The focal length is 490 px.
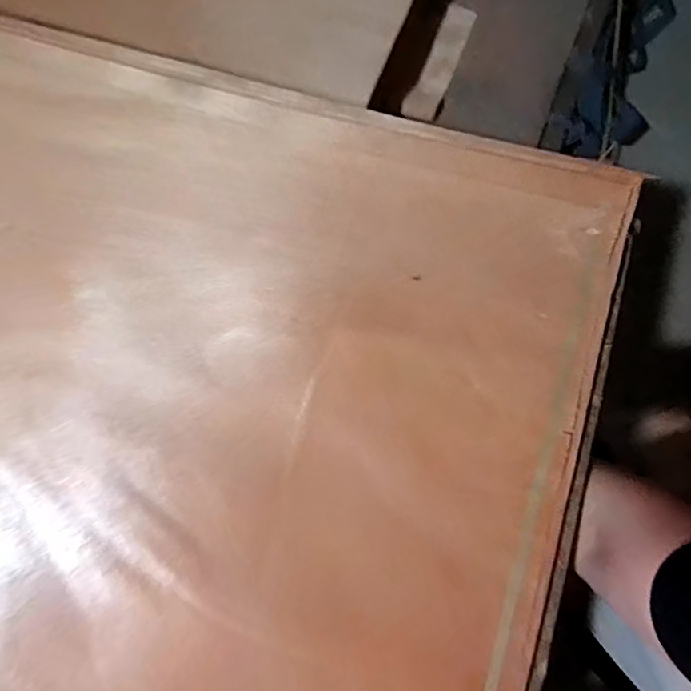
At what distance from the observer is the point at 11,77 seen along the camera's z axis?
384mm

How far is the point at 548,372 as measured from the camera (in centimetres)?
32.8

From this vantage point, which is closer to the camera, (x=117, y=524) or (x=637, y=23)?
(x=117, y=524)

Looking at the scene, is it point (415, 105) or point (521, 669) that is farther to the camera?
point (415, 105)

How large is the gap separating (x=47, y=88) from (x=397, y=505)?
15.95 inches

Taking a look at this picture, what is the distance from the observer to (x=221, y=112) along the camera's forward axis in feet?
1.203

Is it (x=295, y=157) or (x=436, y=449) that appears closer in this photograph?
(x=436, y=449)

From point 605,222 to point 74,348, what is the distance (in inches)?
14.51

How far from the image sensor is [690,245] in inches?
33.60

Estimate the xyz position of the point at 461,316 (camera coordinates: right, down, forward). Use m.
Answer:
(0.082, -0.021, 0.343)

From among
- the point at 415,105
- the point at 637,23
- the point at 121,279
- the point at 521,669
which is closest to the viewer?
the point at 521,669

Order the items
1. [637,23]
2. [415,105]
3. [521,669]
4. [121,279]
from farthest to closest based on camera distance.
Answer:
[637,23], [415,105], [121,279], [521,669]

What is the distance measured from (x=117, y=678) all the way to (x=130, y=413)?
158 millimetres

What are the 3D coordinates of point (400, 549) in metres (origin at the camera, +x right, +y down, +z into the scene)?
(0.035, 0.128, 0.313)

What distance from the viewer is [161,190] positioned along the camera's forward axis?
36.4 cm

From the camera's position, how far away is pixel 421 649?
0.305 m

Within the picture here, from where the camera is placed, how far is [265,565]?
1.031 ft

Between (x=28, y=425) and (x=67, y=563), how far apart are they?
90mm

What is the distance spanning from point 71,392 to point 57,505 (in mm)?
71

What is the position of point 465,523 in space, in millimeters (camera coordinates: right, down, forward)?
(76, 113, 315)

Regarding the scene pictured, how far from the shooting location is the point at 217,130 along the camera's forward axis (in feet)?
1.200

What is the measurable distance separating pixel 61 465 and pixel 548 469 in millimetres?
312

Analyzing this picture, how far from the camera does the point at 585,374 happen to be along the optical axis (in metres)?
0.326
